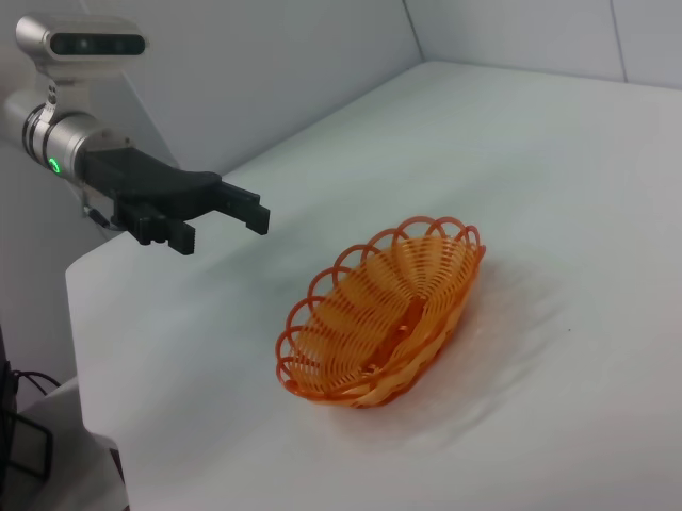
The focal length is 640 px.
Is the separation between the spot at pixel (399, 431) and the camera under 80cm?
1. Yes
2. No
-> 1
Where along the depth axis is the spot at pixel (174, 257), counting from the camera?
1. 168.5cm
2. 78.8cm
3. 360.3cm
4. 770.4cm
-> 2
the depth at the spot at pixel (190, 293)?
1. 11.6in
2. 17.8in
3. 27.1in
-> 3
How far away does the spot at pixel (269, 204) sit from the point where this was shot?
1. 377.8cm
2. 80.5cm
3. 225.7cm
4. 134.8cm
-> 2
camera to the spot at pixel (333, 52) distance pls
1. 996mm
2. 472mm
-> 1
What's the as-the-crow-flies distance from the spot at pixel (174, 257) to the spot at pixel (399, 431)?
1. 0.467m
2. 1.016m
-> 1
